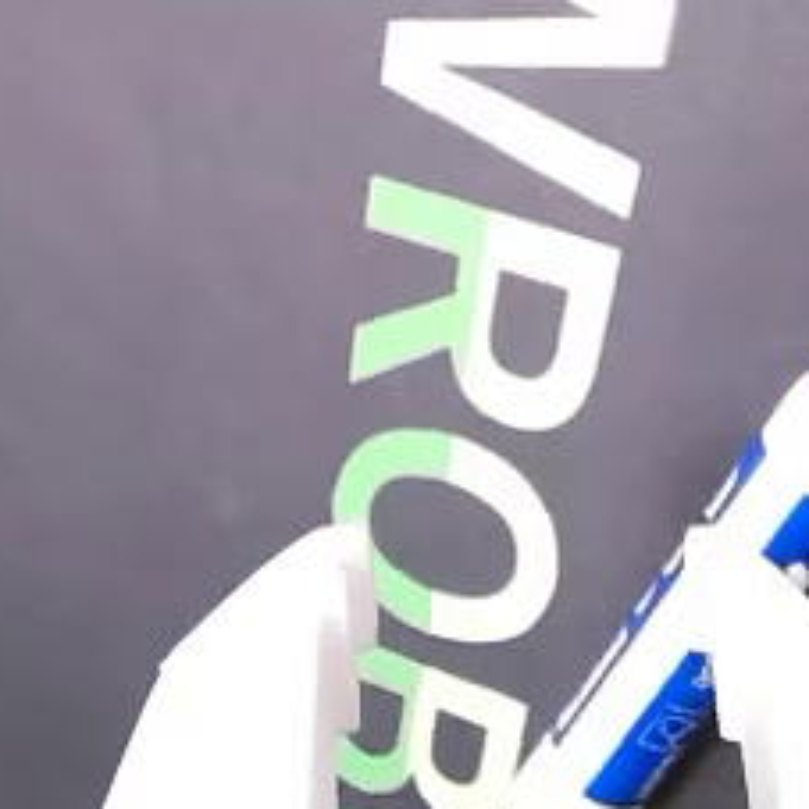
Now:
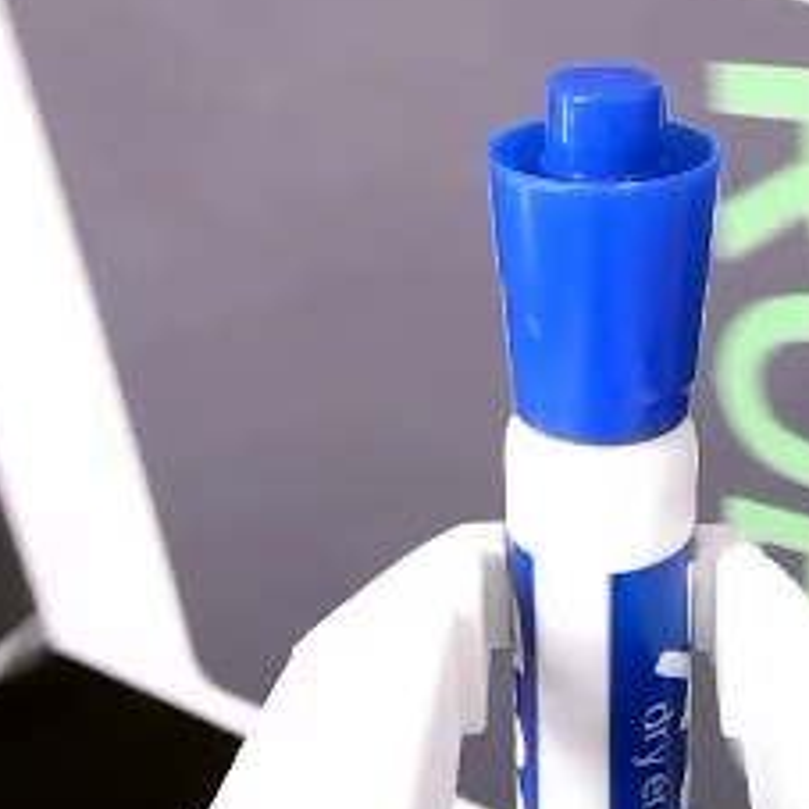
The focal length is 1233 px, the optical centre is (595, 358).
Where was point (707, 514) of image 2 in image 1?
hidden
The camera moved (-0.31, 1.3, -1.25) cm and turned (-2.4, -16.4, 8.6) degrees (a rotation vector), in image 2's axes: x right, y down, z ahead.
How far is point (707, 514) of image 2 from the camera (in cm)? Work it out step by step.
Same point in image 1: hidden, so can't triangulate
Depth by eye ≈ 23.3 cm
